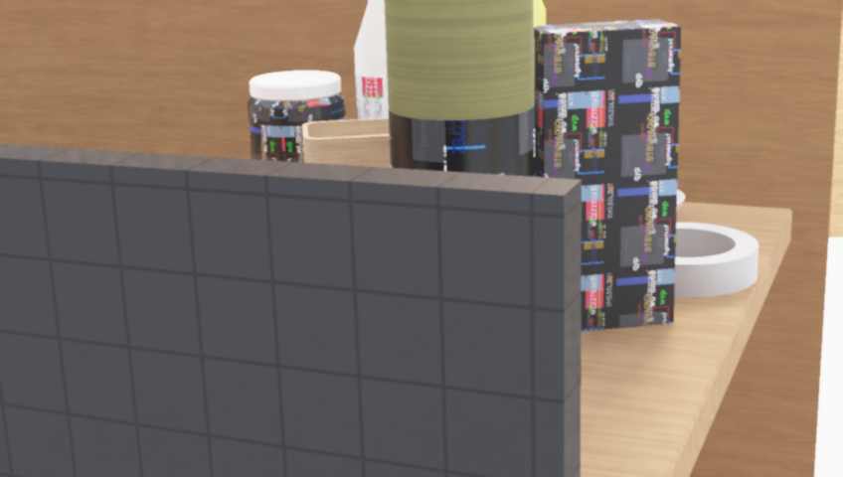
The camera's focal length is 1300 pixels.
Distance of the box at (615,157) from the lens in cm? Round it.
81 centimetres
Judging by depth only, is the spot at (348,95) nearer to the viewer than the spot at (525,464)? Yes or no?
No
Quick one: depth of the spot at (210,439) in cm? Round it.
46 centimetres
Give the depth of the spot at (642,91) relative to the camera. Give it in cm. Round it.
80 centimetres
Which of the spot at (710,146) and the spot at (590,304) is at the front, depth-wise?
The spot at (590,304)
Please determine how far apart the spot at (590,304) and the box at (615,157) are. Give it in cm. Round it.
10 centimetres
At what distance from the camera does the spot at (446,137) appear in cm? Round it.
74 centimetres
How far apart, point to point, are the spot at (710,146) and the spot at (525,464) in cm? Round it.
105 centimetres
